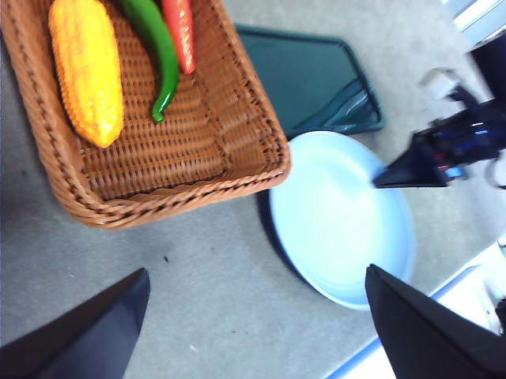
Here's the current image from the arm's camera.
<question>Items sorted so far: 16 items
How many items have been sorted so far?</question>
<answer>16 items</answer>
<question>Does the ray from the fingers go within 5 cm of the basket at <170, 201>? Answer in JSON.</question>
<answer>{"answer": false}</answer>
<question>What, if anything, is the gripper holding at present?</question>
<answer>Nothing; it is empty.</answer>
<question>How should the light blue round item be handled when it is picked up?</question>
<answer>It should be gripped gently by its rim and kept level.</answer>
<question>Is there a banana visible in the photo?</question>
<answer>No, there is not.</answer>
